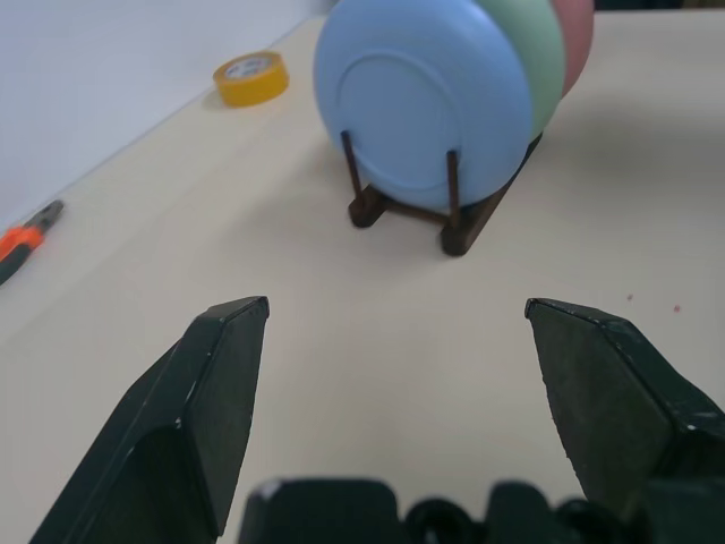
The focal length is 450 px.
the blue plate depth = 292mm.
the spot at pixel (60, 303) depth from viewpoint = 412mm.
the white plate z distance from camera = Can't see any white plate.
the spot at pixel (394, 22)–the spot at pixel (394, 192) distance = 134mm.
